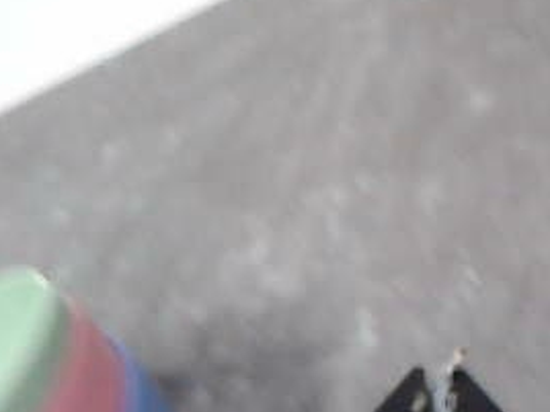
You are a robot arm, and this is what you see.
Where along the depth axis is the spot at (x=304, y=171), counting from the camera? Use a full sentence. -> The spot at (x=304, y=171) appears at a camera distance of 54.6 centimetres.
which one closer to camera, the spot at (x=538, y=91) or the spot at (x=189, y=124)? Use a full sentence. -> When the spot at (x=538, y=91) and the spot at (x=189, y=124) are compared by distance to the camera, the closer is the spot at (x=538, y=91).
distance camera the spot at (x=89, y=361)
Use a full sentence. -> The range from the camera to the spot at (x=89, y=361) is 35.1 centimetres.
